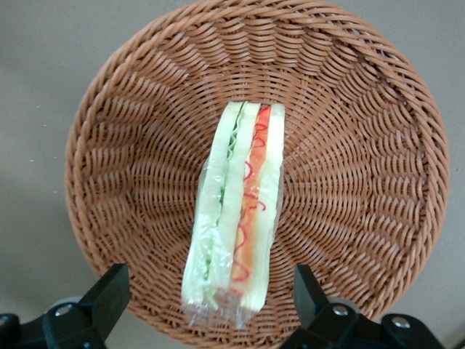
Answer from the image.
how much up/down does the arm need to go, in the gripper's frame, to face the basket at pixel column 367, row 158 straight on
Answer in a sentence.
The gripper-frame vertical offset from the gripper line to the basket comes out to 0.055 m up.
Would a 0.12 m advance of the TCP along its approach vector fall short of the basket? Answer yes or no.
No.
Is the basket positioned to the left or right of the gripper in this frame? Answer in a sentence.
To reach the basket, the hand has to go right.
